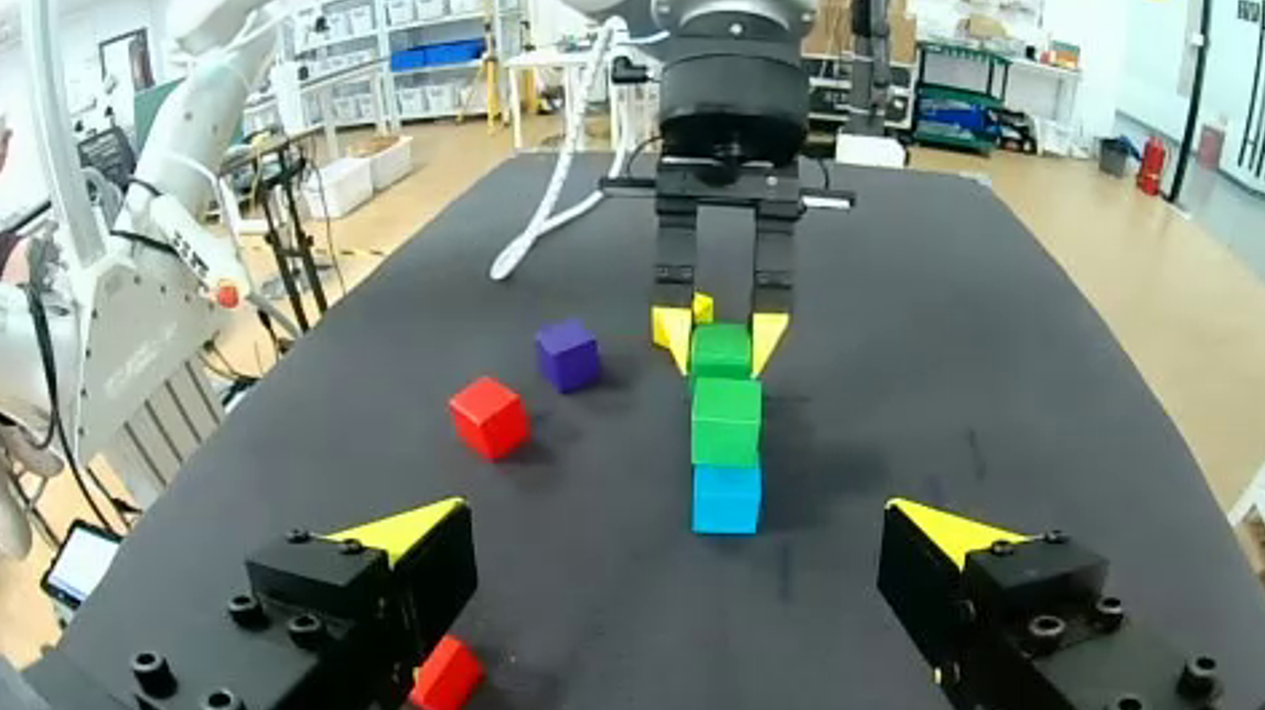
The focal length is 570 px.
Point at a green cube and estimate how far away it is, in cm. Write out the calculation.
Location: (724, 403)
Edge pixels: (726, 379), (726, 464)
Span in the image = 464 - 379 = 85 px
Real span ≈ 3.9 cm
Distance from the camera = focal length · real span / span in the image = 570 · 3.9 / 85 = 26.2 cm
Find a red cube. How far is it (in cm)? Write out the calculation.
Location: (494, 424)
Edge pixels: (469, 385), (511, 448)
Span in the image = √((511 - 469)² + (448 - 385)²) = 76 px
Real span ≈ 4.1 cm
Distance from the camera = focal length · real span / span in the image = 570 · 4.1 / 76 = 30.8 cm
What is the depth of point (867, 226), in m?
0.563
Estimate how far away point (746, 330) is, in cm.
29.9
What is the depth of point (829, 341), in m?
0.393
